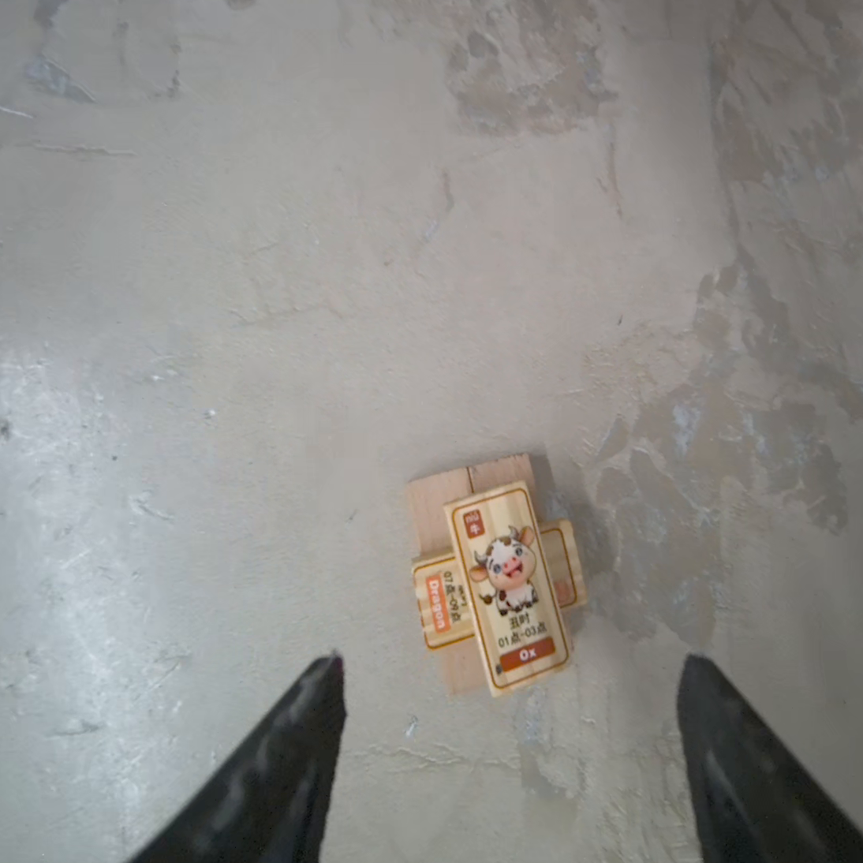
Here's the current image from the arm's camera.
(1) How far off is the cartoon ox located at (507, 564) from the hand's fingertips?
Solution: 8.4 cm
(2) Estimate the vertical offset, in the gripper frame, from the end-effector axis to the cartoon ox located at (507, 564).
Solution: down 4.0 cm
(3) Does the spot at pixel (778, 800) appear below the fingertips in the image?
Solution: yes
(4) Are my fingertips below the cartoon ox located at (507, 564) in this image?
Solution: yes
